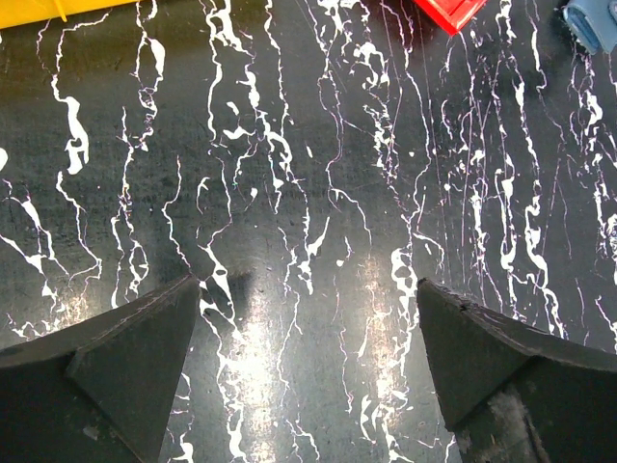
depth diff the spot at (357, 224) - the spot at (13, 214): 0.088 meters
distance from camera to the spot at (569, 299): 0.409 meters
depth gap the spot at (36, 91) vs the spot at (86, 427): 0.169 meters
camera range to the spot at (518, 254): 0.387 meters
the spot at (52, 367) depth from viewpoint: 0.065 meters
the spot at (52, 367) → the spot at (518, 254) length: 0.414 meters
